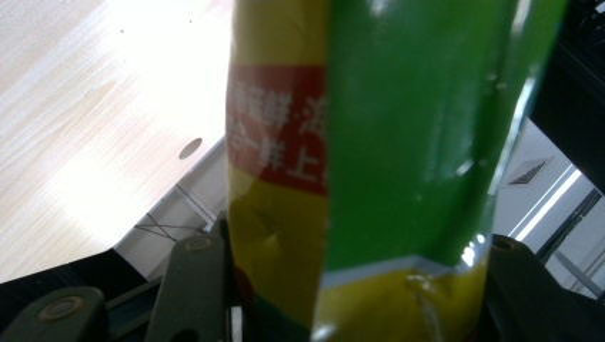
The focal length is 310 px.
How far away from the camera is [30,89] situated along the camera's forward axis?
0.224 meters

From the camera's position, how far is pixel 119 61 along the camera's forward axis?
0.880 ft

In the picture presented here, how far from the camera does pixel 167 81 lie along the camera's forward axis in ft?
1.150

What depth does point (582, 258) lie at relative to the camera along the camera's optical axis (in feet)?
8.789

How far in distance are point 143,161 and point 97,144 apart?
5.29 inches

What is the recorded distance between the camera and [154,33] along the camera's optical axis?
0.897 ft

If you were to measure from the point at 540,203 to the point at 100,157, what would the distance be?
3411mm

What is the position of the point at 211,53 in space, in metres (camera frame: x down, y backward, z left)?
(-0.142, -0.374, 0.109)

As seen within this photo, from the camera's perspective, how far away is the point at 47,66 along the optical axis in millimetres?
219

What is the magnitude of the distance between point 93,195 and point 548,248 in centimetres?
347.8

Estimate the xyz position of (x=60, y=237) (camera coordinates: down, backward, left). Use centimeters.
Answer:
(10.1, -46.7, 36.6)

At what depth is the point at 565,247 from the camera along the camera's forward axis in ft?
8.906

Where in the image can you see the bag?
[370, 177]

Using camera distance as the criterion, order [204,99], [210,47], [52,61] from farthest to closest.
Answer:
[204,99] → [210,47] → [52,61]

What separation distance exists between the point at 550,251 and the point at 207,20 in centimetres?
347.1

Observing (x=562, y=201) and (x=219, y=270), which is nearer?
(x=219, y=270)

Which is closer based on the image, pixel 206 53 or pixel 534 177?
pixel 206 53

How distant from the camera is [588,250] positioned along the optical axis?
267.3 cm
